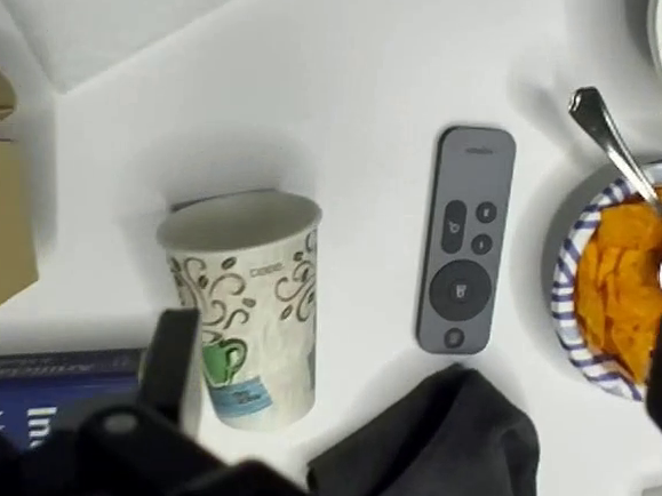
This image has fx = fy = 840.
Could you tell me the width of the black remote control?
The real-world width of the black remote control is close to 0.049 m.
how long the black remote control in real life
The real-world length of the black remote control comes to approximately 0.140 m.
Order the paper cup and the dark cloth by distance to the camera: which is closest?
Comparing how far the paper cup and the dark cloth are from the camera, the nearer is the paper cup.
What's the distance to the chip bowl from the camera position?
The estimated depth of the chip bowl from the camera is 0.489 m.
